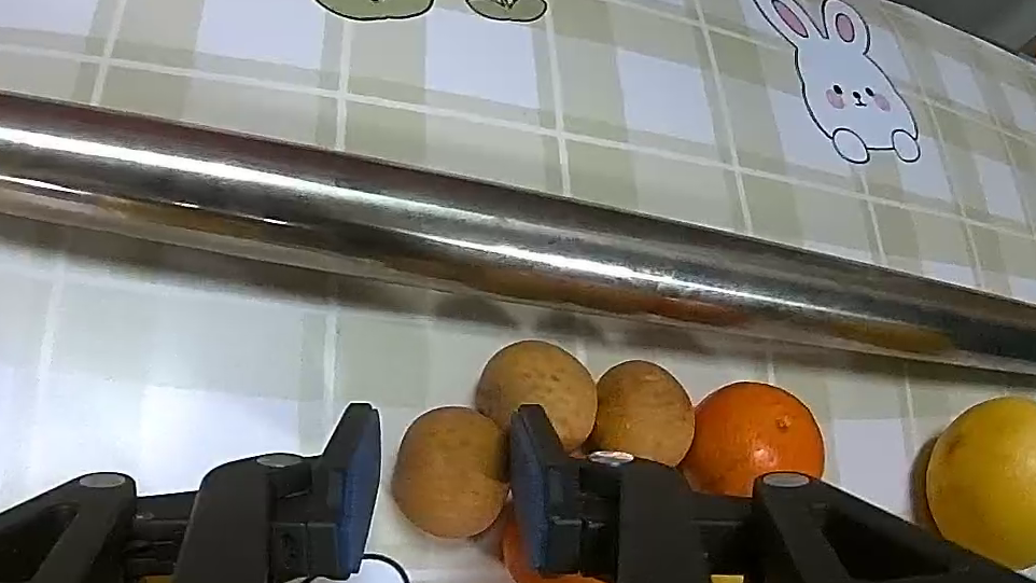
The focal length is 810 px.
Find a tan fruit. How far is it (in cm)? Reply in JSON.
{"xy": [451, 470], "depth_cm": 15.7}
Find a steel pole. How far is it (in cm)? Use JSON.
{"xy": [282, 179], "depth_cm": 16.7}
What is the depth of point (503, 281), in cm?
18.2
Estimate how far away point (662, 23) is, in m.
0.27
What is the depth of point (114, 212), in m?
0.16
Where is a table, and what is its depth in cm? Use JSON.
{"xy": [24, 324], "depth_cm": 16.1}
